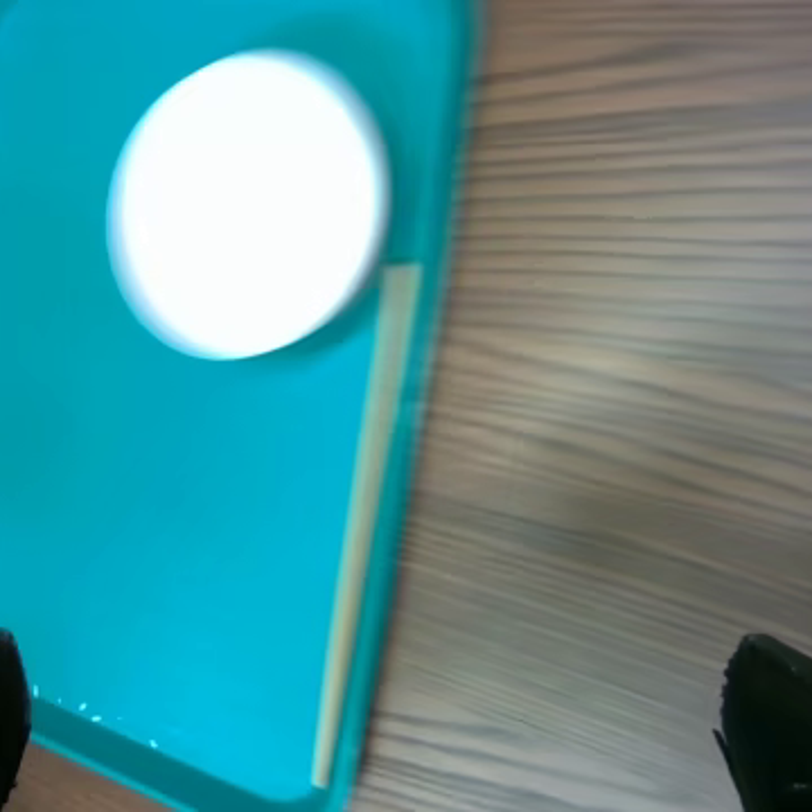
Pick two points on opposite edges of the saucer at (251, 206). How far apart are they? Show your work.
Real size ≈ 12.6 cm
Opposite edges: (185, 80), (310, 331)
Size in the image = √((310 − 185)² + (331 − 80)²) = 280 px
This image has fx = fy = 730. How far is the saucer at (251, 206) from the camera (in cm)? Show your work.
Depth = focal length × real size ÷ size in the image = 730 × 12.6 ÷ 280 = 32.9 cm
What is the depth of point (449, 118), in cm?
30.4
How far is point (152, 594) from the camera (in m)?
0.375
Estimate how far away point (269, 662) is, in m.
0.348
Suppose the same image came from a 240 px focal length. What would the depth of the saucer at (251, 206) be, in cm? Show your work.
Depth = focal length × real size ÷ size in the image = 240 × 12.6 ÷ 280 = 10.8 cm
